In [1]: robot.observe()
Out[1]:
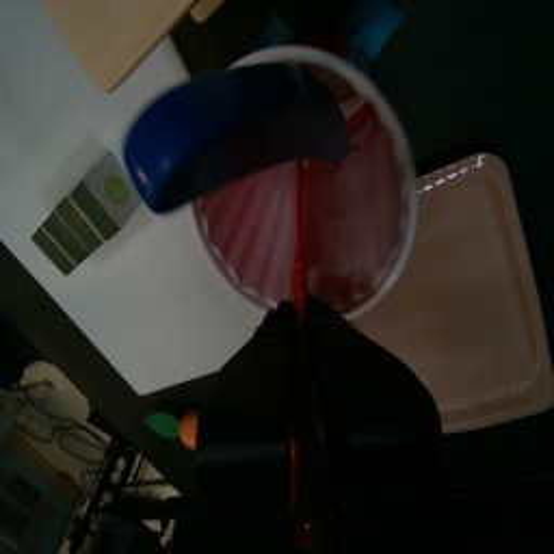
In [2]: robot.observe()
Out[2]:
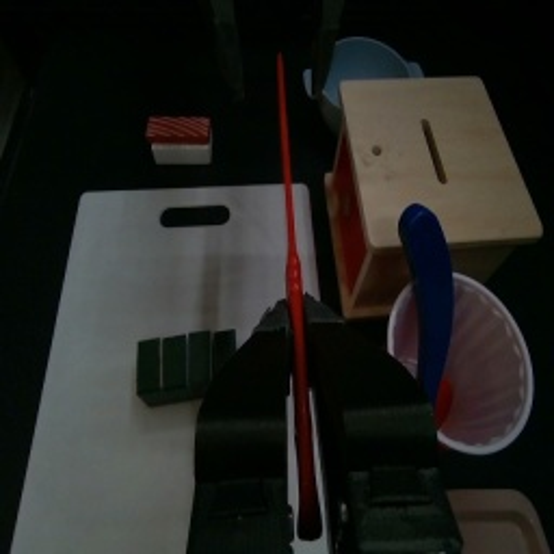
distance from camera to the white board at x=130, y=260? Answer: approx. 37 cm
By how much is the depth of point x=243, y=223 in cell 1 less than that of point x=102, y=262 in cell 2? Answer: 16 cm
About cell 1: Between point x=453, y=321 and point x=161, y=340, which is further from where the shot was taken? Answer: point x=161, y=340
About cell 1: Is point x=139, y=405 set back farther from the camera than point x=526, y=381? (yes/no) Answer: yes
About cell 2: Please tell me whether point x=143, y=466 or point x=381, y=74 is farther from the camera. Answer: point x=381, y=74
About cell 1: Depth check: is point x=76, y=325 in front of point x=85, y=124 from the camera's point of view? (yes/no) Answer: no
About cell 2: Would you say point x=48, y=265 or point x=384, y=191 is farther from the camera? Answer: point x=48, y=265
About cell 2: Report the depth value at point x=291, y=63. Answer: approx. 51 cm
